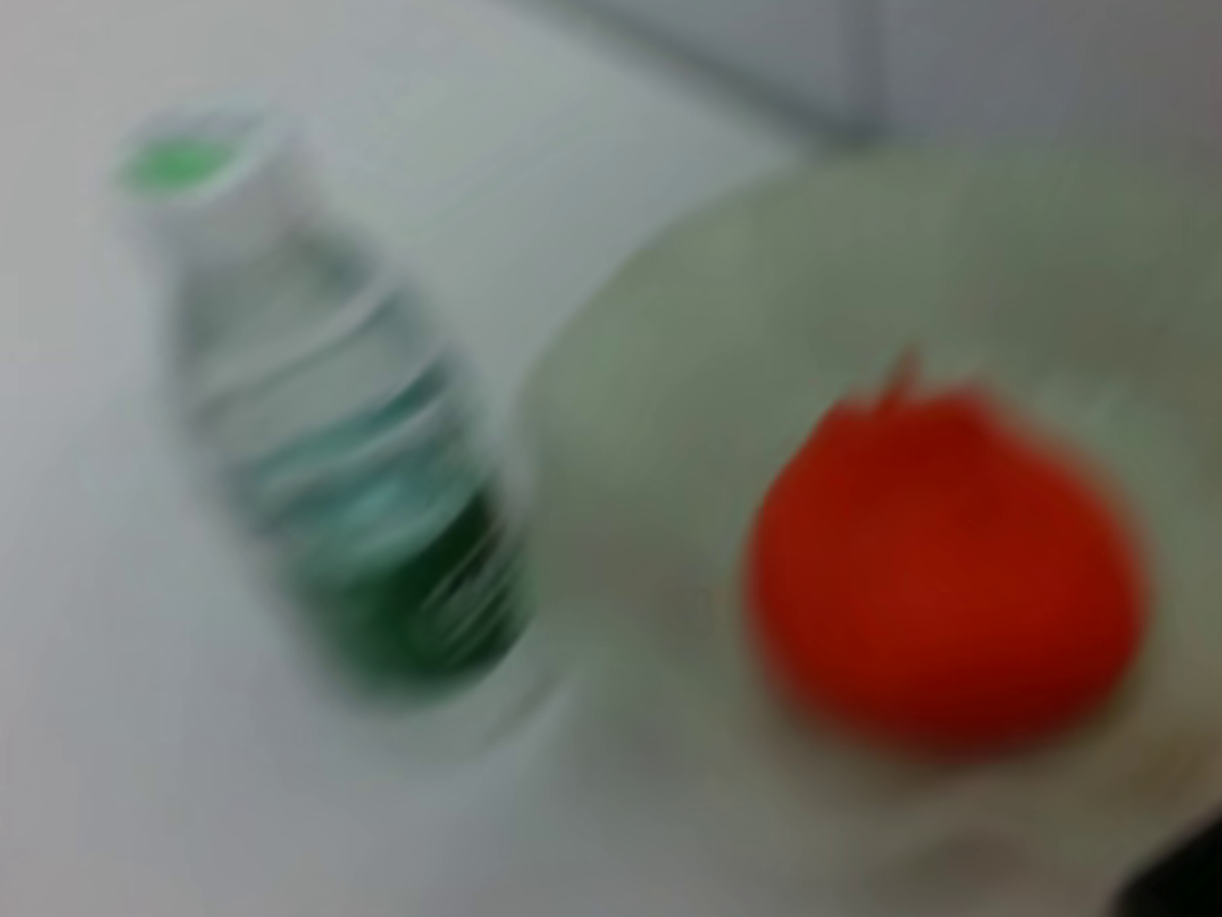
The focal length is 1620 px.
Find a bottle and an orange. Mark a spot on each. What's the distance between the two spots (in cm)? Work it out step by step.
Bottle: at (338, 462), depth: about 34.0 cm
Orange: at (941, 569), depth: about 34.7 cm
Offset in the image plane: about 13.0 cm
Depth offset = 34.7 - 34.0 = 0.7 cm
Total distance = sqrt(offset in the image plane^2 + depth offset^2) = sqrt(13.0^2 + 0.7^2) = 13.0 cm
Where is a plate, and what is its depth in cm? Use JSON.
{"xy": [620, 352], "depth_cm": 40.8}
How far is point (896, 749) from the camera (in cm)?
36.4
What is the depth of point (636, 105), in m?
0.547
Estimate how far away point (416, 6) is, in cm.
60.8
